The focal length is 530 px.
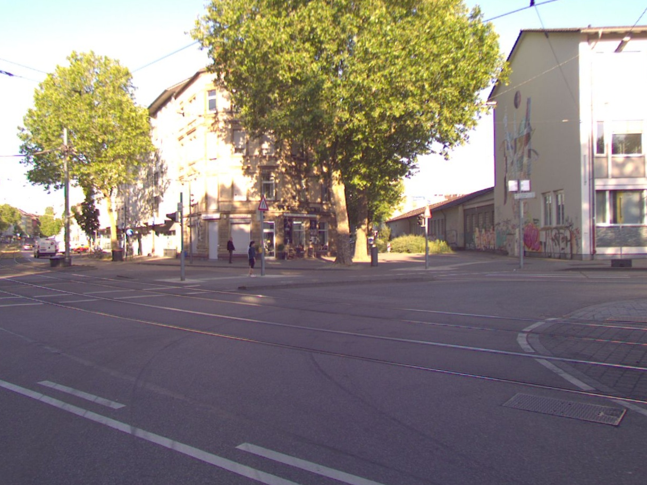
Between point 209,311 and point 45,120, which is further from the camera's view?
point 45,120

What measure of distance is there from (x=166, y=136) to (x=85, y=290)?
36.8 metres

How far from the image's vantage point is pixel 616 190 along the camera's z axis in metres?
30.7

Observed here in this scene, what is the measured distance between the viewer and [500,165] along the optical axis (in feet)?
139

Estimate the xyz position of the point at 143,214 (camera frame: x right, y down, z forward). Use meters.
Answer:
(-21.17, -3.23, 60.57)

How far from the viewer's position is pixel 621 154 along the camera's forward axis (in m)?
30.4

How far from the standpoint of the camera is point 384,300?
13982 millimetres

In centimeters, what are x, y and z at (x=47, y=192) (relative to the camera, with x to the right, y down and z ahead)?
(-2511, -446, 4614)

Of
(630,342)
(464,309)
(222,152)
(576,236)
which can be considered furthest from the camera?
(222,152)

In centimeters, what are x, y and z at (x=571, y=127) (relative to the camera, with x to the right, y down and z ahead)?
(1385, -628, 3114)

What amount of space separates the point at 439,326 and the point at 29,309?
9.34m

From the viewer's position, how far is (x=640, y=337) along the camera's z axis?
838 centimetres

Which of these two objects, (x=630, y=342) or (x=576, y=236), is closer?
(x=630, y=342)

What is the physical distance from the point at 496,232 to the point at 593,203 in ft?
44.5

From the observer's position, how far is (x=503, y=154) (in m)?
41.7

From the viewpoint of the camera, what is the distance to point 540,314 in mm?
11221

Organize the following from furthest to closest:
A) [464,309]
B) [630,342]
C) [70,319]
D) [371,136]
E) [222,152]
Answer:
1. [222,152]
2. [371,136]
3. [464,309]
4. [70,319]
5. [630,342]

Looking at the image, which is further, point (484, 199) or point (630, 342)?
point (484, 199)

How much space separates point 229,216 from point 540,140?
74.1 feet

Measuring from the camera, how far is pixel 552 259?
108 feet

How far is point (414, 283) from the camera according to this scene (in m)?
18.6

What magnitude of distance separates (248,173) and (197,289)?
2496 centimetres

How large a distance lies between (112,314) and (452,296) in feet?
28.9
